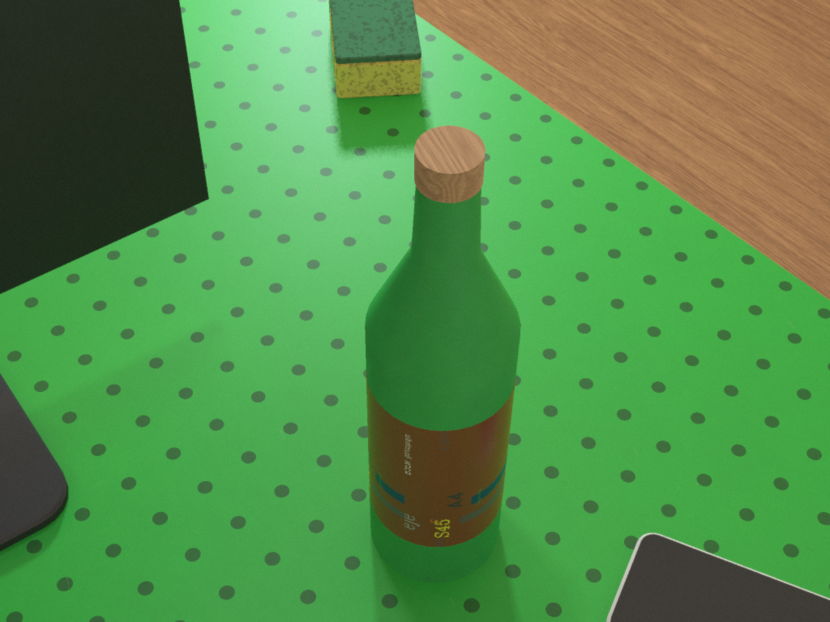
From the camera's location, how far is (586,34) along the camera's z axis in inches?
85.18

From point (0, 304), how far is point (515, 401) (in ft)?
1.16

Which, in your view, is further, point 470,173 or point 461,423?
point 461,423

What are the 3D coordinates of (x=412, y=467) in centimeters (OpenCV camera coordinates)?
(-0.1, 8.0, 68.4)

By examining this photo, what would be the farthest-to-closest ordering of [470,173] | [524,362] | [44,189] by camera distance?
[524,362], [44,189], [470,173]

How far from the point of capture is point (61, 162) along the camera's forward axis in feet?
2.38

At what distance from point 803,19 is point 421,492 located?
172.2 centimetres

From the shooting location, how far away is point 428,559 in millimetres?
749

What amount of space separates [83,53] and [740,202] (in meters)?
1.39

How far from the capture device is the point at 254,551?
781 mm

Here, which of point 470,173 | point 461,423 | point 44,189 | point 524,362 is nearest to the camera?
point 470,173

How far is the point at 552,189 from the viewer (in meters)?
0.98

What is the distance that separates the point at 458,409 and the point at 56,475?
0.948 feet

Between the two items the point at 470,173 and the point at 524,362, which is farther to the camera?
the point at 524,362

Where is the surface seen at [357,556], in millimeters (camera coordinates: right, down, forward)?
(-34, 143, 780)

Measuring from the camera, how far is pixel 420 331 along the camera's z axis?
0.62 m

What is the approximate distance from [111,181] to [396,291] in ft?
0.72

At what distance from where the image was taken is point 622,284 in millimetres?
920

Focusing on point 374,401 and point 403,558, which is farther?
point 403,558

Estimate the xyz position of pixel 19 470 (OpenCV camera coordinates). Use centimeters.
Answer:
(-23.8, 9.6, 80.5)

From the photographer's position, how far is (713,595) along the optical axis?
0.76 metres

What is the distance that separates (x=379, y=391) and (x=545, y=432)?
0.691ft

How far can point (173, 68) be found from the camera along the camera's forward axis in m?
0.73
